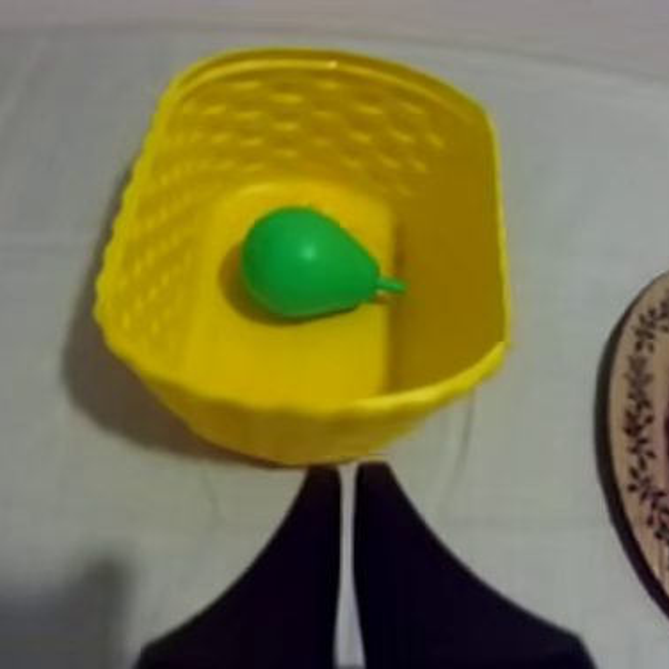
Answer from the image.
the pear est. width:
77mm
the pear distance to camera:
392mm
